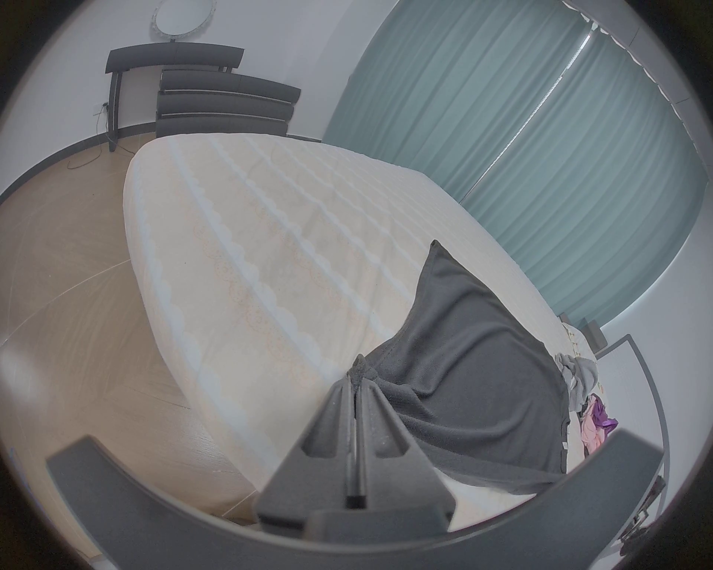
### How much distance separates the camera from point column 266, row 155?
30.8 cm from the camera.

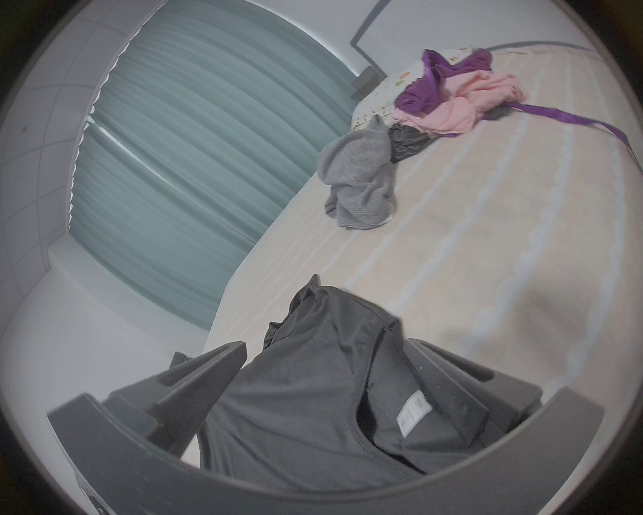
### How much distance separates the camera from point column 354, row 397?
12.7 cm from the camera.

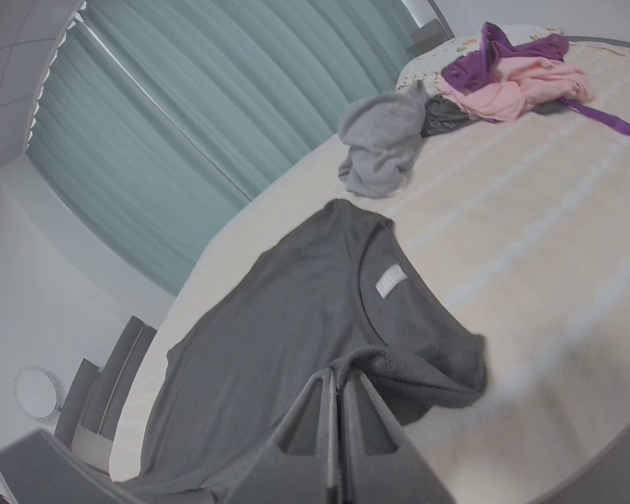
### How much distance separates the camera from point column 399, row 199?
28.0 cm from the camera.

